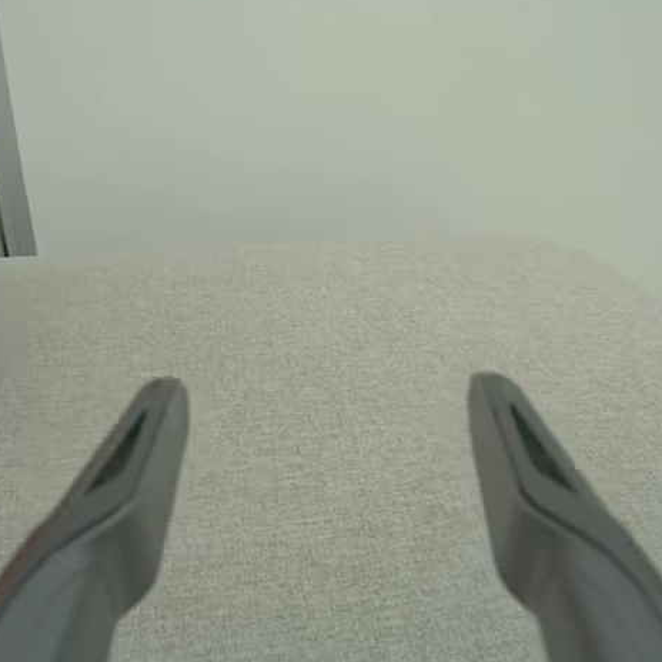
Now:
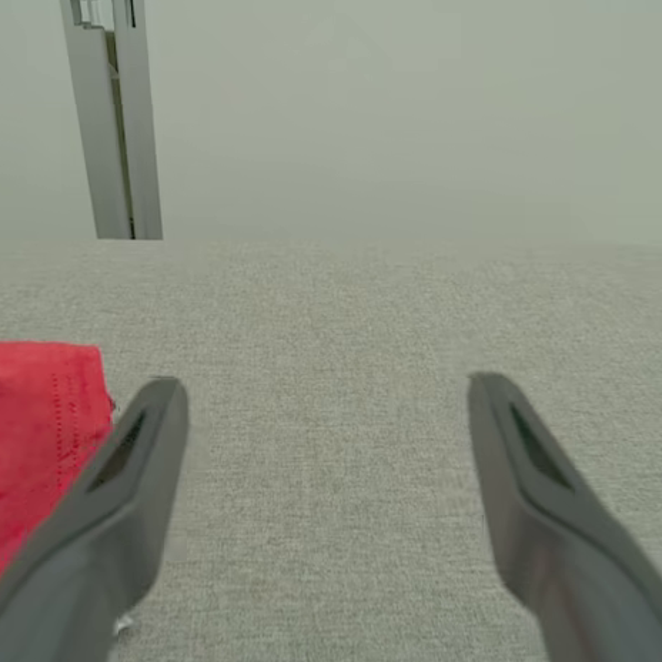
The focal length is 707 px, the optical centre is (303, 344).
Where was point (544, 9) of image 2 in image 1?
[386, 20]
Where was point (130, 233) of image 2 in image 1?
[3, 250]
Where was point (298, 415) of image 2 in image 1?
hidden
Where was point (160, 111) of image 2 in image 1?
[24, 129]
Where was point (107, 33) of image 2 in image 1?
out of view
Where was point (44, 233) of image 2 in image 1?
out of view
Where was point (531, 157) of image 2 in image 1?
[388, 159]
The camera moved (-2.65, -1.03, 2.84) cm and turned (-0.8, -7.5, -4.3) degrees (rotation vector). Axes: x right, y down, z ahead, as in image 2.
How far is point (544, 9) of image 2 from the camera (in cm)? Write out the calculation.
Match in image 1: (386, 20)
Lens distortion: small
Without the rotation = (386, 20) rotated by (0.8, 7.5, 4.3) degrees = (508, 10)
Parallax in x = 508 - 544 = -36 px
Pixels from centre = 508 - 303 = 205 px
Depth = (focal length * move right - pixels from centre * move ahead) / parallax = (707 * (-2.65) - 205 * 2.84) / (-36) = (-1873.55 - 582.2) / (-36) = -2455.75 / (-36) = 68.2 cm
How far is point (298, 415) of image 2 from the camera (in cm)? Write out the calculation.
Match in image 1: hidden, so can't triangulate
Depth ≈ 31.1 cm
